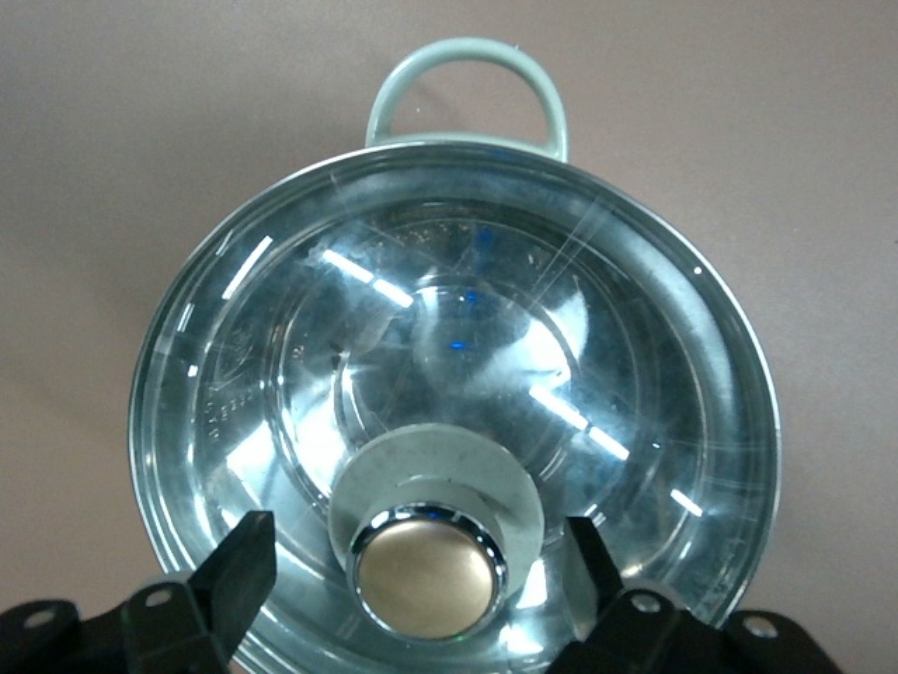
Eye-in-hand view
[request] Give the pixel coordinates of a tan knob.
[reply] x=425, y=573
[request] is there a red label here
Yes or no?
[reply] No
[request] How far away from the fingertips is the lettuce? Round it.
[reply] I'd need a view that shows the lettuce, and this one doesn't.
